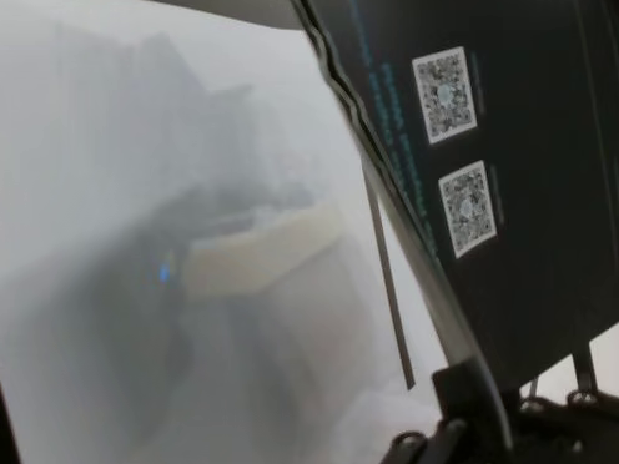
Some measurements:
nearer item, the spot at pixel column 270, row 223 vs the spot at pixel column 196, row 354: The spot at pixel column 196, row 354
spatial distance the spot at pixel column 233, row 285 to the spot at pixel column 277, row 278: 1.4 inches
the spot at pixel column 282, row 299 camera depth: 11.1 inches
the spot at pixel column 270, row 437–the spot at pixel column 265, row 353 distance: 1.1 inches
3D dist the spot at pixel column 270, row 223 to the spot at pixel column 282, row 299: 1.1 inches
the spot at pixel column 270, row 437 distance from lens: 10.1 inches
